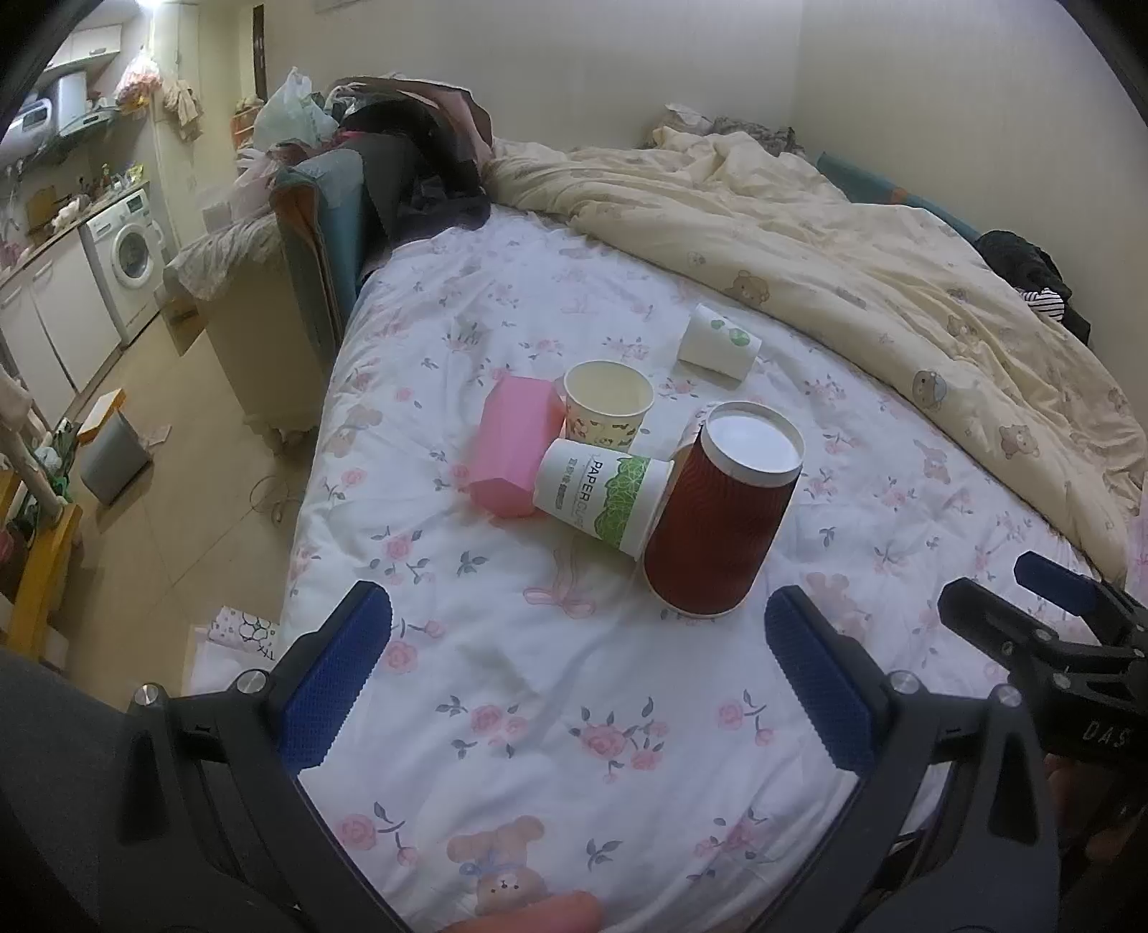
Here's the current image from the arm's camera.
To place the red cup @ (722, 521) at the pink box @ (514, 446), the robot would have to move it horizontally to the left in the image.
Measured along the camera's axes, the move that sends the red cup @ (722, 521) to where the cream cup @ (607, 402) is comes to 56 millimetres left, 75 millimetres up and 98 millimetres forward.
